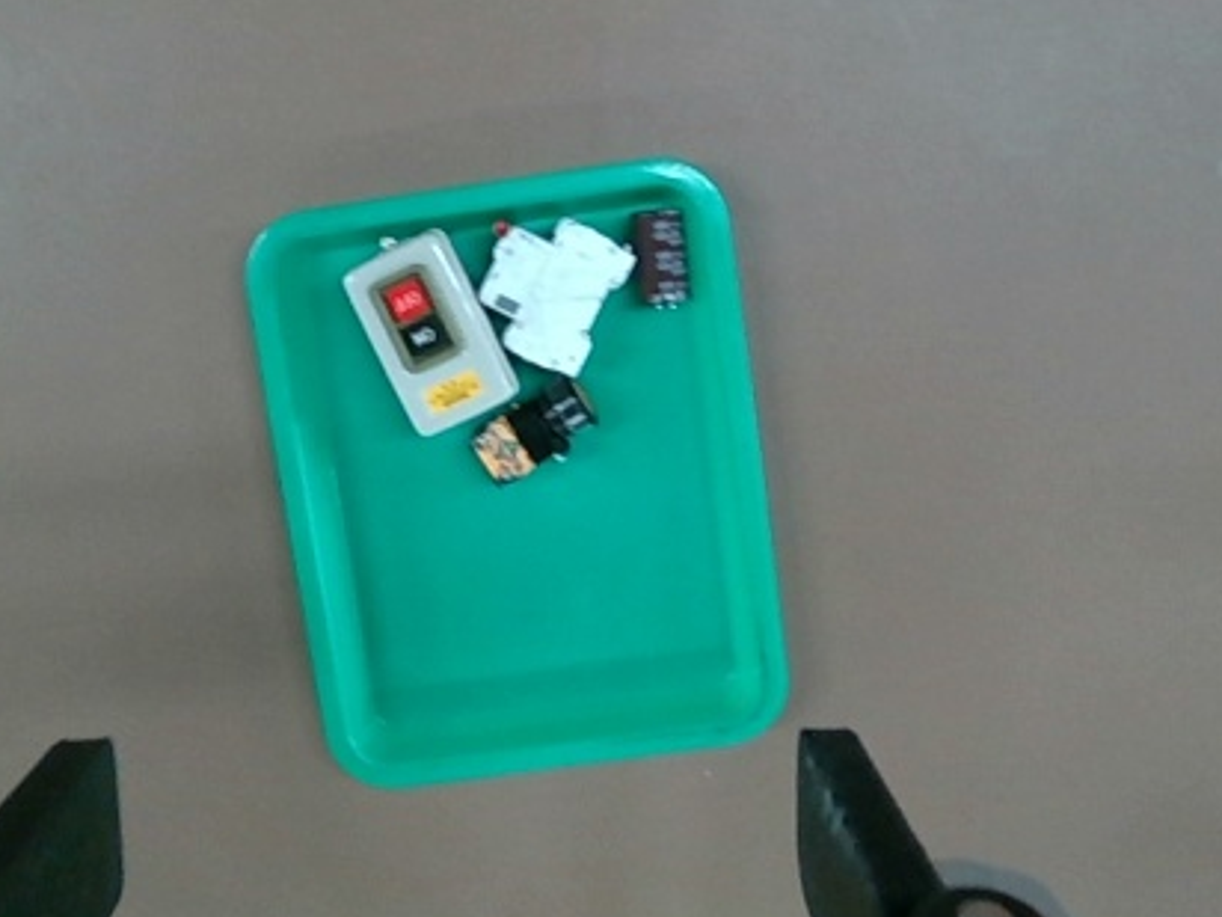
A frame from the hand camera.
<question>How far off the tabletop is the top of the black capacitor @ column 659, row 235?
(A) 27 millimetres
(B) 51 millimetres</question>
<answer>A</answer>
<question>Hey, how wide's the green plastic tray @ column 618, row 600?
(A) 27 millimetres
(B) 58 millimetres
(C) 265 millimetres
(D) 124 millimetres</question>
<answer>C</answer>
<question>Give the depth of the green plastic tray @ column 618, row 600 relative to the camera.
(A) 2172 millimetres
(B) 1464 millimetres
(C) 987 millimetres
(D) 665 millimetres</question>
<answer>D</answer>
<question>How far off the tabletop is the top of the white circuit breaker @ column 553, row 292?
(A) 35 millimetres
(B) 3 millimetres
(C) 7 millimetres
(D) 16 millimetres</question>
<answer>A</answer>
